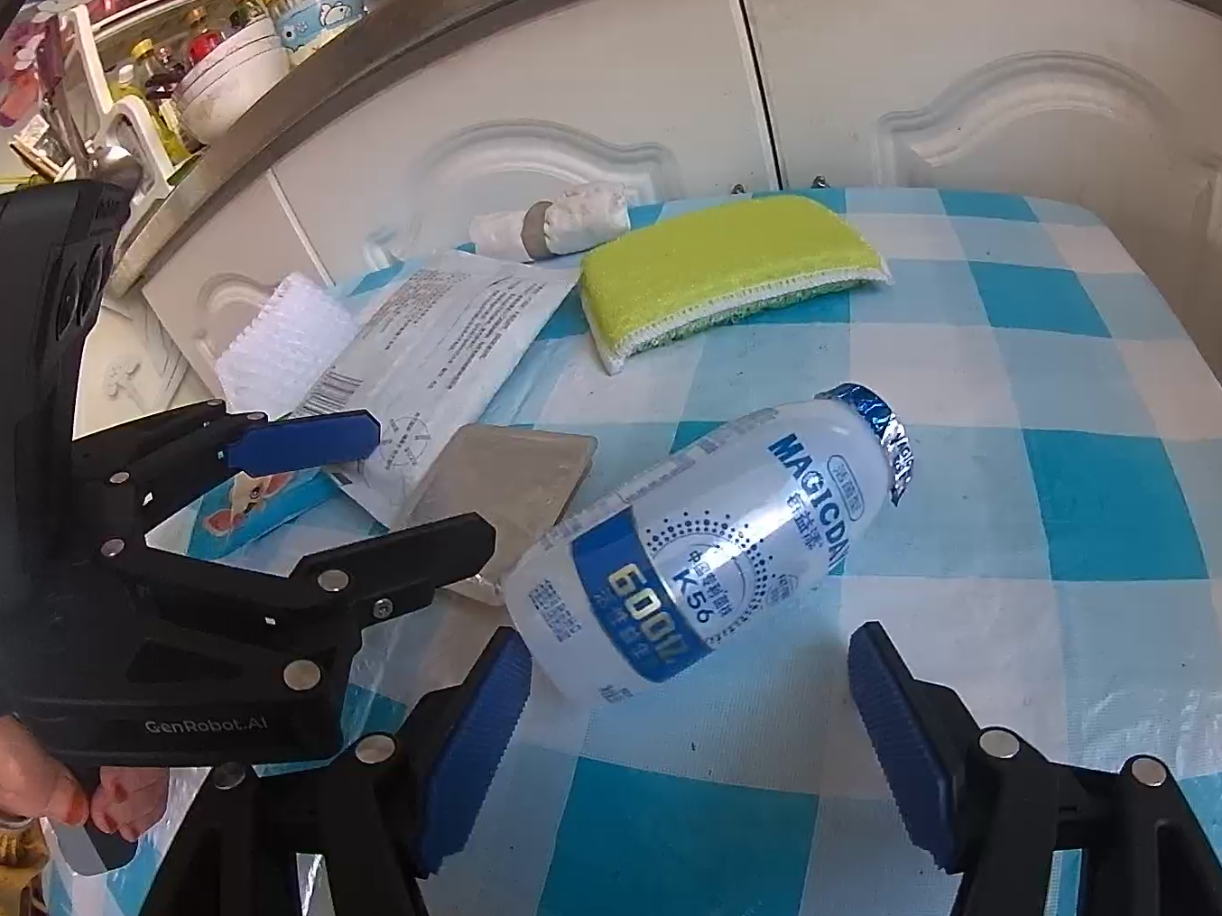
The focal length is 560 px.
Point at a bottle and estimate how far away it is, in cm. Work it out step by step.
Position in the image: (709, 536)
Opposite edges: (666, 460), (761, 613)
Size in the image = √((761 - 666)² + (613 - 460)²) = 180 px
True size ≈ 3.7 cm
Depth = focal length · true size / size in the image = 560 · 3.7 / 180 = 11.5 cm
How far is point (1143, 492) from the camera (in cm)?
12.9
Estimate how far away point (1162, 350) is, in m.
0.162
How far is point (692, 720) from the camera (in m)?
0.122
